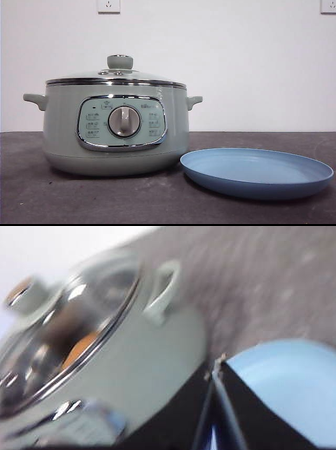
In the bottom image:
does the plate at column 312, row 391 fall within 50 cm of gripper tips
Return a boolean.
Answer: True
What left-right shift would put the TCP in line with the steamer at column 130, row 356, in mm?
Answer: 78 mm left.
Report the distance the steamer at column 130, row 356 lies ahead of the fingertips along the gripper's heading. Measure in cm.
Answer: Around 20.1 cm.
